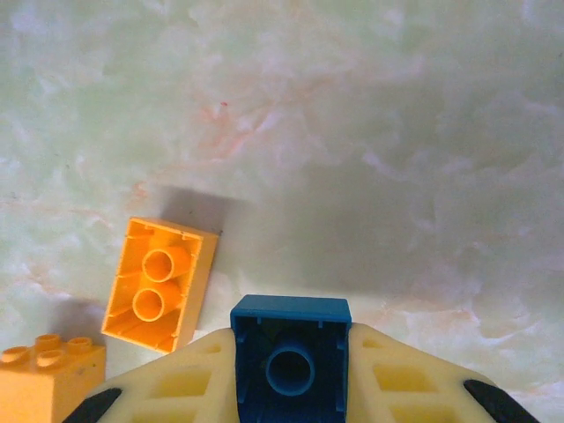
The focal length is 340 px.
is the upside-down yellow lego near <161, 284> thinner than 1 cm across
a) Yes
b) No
b)
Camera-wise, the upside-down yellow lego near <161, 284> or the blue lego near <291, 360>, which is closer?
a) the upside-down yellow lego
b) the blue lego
b)
